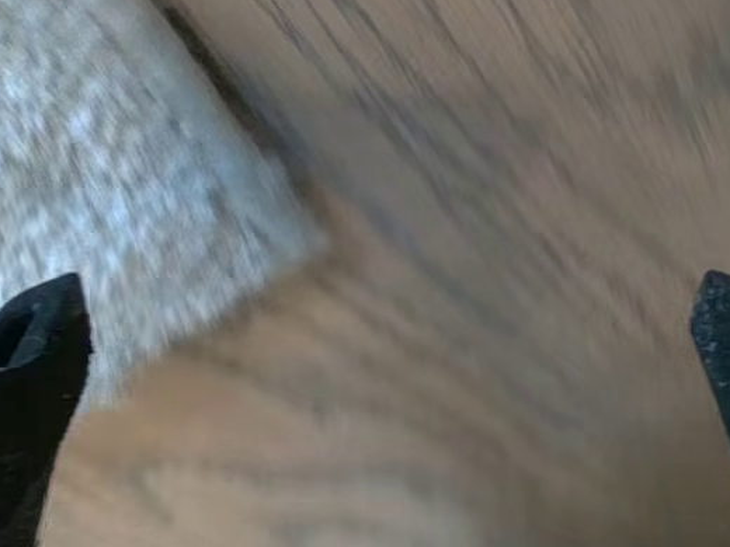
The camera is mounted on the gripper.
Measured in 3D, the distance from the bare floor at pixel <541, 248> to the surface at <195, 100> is 9.9 centimetres.
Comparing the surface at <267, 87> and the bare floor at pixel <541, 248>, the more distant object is the bare floor at pixel <541, 248>.
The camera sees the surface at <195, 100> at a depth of 16.3 centimetres.
